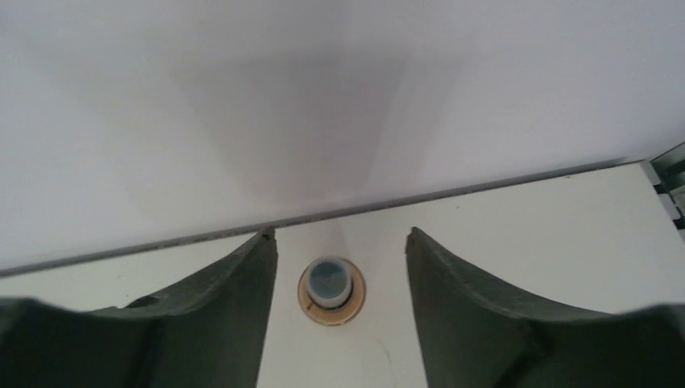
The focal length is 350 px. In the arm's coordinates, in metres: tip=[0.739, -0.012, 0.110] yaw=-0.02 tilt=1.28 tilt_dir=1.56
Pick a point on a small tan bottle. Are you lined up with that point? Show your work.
Small tan bottle: pixel (331, 289)
Spot straight below the gripper: (344, 271)
Error right in the image ~ -0.005 m
Error up in the image ~ -0.022 m
Image right, in the arm's axes = (cos(yaw), sin(yaw)) = (cos(-0.02), sin(-0.02)) = (1.000, -0.020)
Image up, in the arm's axes = (-sin(yaw), cos(yaw)) = (0.020, 1.000)
Move = error right * image right + error up * image up = -0.005 * (1.000, -0.020) + (-0.022) * (0.020, 1.000) = (-0.005, -0.022) m
Target = tip + move = (0.739, -0.012) + (-0.005, -0.022) = (0.734, -0.034) m
Distance to move = sqrt((-0.005)**2 + (-0.022)**2) = 0.023 m
Lined up (within 0.02 m)? 0.023 >= 0.02, so no
